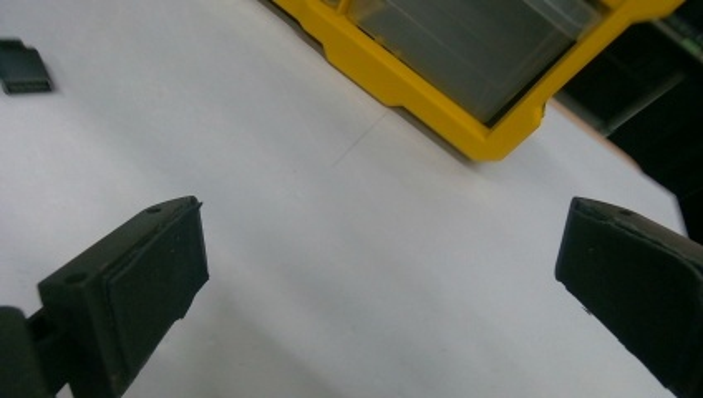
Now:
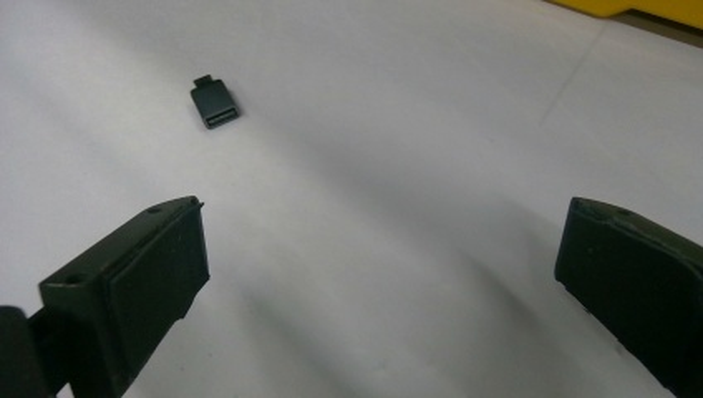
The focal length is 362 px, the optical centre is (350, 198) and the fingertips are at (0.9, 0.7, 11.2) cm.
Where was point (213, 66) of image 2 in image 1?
[30, 34]
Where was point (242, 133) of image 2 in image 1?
[53, 110]
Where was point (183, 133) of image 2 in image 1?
out of view
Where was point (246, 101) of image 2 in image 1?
[63, 80]
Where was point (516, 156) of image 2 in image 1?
[311, 186]
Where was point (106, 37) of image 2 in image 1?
out of view
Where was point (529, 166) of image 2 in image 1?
[319, 196]
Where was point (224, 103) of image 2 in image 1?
[35, 73]
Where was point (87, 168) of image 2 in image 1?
out of view
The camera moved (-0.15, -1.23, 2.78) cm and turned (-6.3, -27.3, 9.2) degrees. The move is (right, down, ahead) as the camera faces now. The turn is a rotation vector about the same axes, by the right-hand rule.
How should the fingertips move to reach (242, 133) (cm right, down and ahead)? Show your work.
Match in image 1: (53, 110)
Lens distortion: small, but the parallax is too slight for a reliable depth
Depth by eye ≈ 14.3 cm
Right of the camera = (x − centre x) × depth ÷ focal length = (242 − 350) × 14.3 ÷ 362 = -4.3 cm
Down from the camera = (y − centre y) × depth ÷ focal length = (133 − 198) × 14.3 ÷ 362 = -2.6 cm
From the fingertips = (right, down, depth) − fingertips = (-4.3, -2.6, 14.3) − (0.9, 0.7, 11.2) = (-5.2, -3.3, 3.1) cm
Between the fingers? no
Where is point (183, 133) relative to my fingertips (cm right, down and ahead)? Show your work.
Match in image 1: out of view, so can't triangulate
Depth by eye ≈ 14.4 cm
Right of the camera = (x − centre x) × depth ÷ focal length = (183 − 350) × 14.4 ÷ 362 = -6.6 cm
Down from the camera = (y − centre y) × depth ÷ focal length = (133 − 198) × 14.4 ÷ 362 = -2.6 cm
From the fingertips = (right, down, depth) − fingertips = (-6.6, -2.6, 14.4) − (0.9, 0.7, 11.2) = (-7.5, -3.3, 3.2) cm
Between the fingers? no
